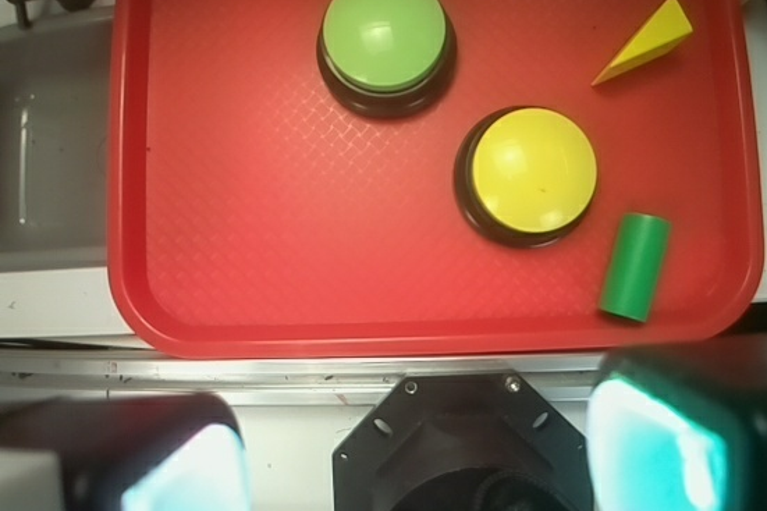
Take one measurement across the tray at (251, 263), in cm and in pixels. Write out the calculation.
True size ~ 41.1 cm
Edges: (112, 137), (755, 137)
Size in the image = 755 - 112 = 643 px
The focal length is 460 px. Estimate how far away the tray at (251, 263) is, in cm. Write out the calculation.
Depth = focal length * true size / size in the image = 460 * 41.1 / 643 = 29.4 cm
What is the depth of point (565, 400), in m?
0.285
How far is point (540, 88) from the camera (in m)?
0.295
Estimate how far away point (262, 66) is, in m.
0.291
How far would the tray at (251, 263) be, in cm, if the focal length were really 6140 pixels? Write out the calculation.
Depth = focal length * true size / size in the image = 6140 * 41.1 / 643 = 392.5 cm
